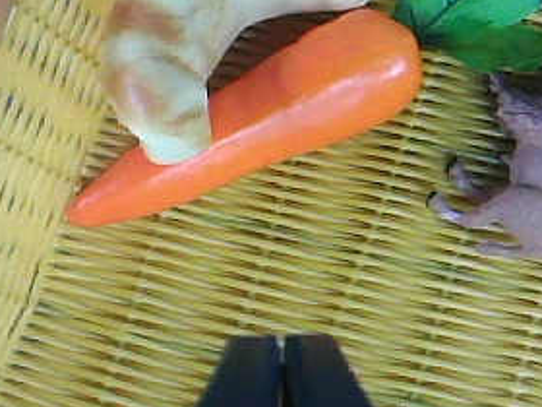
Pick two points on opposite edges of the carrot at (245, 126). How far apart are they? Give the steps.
Physical size ≈ 14.3 cm
Edge pixels: (66, 216), (415, 41)
Apparent size = √((415 − 66)² + (216 − 41)²) = 390 px
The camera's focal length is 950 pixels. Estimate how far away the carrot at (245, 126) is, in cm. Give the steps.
Depth = focal length × physical size ÷ apparent size = 950 × 14.3 ÷ 390 = 34.8 cm
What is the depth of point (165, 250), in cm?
35.9
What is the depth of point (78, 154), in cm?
35.8
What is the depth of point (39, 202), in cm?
34.5
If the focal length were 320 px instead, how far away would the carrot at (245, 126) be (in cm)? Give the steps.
Depth = focal length × physical size ÷ apparent size = 320 × 14.3 ÷ 390 = 11.7 cm
